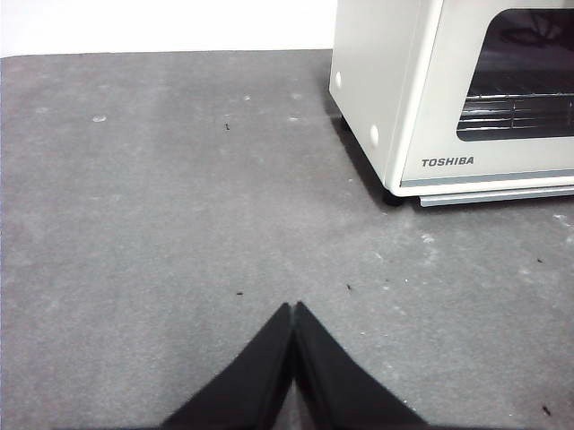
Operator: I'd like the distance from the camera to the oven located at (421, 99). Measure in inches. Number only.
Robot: 10.6
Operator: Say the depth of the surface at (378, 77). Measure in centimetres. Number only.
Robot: 31.8
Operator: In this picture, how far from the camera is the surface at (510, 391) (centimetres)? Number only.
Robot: 22.0
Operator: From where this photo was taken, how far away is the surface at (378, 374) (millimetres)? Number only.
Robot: 226
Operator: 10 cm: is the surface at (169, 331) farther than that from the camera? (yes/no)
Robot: yes
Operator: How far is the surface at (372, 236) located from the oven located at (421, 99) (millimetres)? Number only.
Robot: 108
